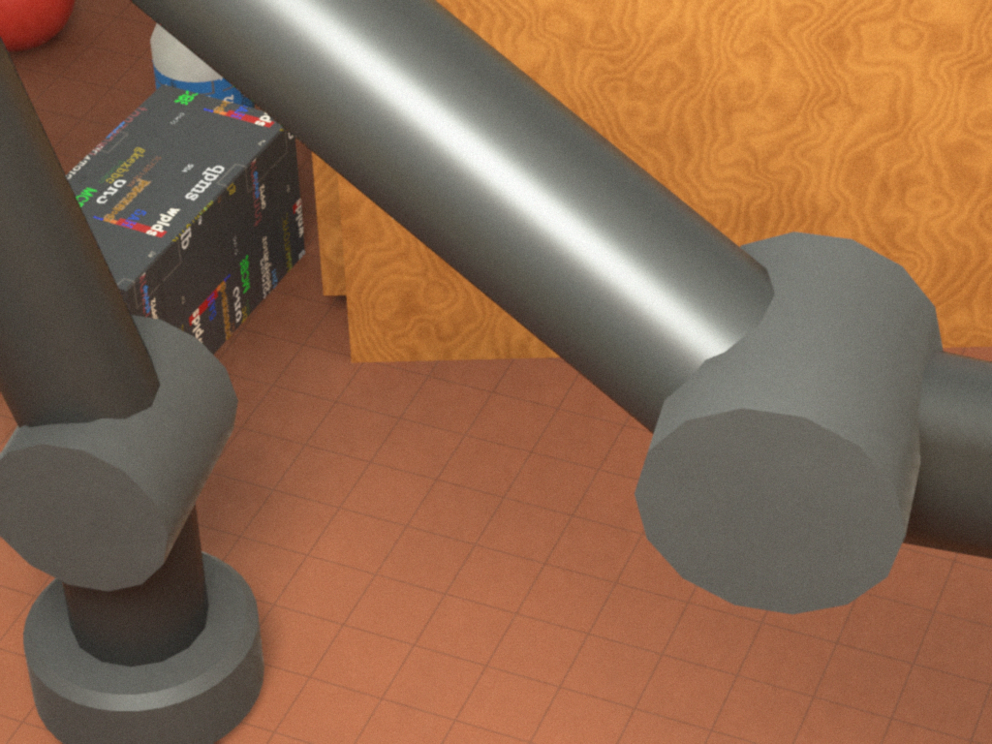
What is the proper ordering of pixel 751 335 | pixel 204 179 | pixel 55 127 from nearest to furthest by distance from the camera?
pixel 751 335, pixel 204 179, pixel 55 127

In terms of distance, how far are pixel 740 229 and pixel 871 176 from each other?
0.056 metres

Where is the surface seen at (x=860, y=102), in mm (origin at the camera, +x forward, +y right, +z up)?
(1000, 142, 105)

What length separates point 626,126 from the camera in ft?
3.299

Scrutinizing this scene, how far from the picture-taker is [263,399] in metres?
1.062

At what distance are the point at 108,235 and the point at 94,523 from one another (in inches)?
8.57

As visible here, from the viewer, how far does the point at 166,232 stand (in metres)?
1.031

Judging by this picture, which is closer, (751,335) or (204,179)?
(751,335)

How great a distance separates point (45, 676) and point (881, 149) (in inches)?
15.08

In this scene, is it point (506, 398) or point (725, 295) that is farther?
point (506, 398)

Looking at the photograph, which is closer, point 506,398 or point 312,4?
point 312,4

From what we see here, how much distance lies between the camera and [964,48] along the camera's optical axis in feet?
3.232

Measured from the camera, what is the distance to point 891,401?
60.2 cm

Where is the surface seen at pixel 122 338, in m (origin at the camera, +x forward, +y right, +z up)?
(0.830, -0.120, 0.011)

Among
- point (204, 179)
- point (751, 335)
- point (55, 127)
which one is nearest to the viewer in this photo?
point (751, 335)

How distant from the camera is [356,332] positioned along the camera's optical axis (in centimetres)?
106.9

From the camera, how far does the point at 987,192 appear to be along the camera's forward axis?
3.374ft

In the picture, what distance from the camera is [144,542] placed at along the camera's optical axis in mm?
840

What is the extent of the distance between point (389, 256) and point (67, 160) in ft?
0.741

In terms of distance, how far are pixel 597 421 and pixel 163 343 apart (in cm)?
24.0

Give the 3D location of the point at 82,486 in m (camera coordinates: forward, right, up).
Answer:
(0.830, -0.133, -0.037)

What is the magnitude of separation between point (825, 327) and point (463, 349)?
18.87 inches

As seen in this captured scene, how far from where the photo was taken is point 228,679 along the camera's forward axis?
900 mm
